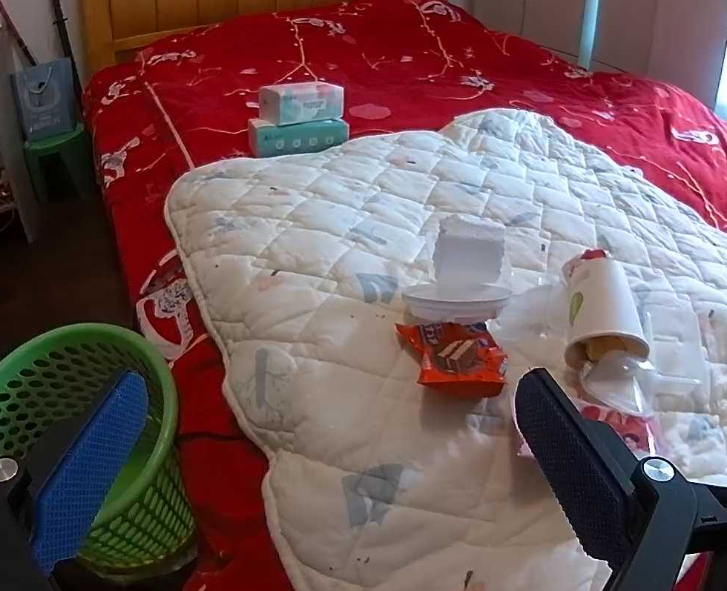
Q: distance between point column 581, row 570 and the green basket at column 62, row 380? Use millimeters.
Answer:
568 mm or so.
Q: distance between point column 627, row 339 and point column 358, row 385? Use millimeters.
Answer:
211 mm or so.
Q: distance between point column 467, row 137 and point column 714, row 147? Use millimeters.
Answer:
760 mm or so.
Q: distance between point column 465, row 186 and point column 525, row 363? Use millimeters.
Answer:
335 mm or so.
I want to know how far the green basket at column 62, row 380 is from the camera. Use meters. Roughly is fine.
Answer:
It's about 0.48 m away.
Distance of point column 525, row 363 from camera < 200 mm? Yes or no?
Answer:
No
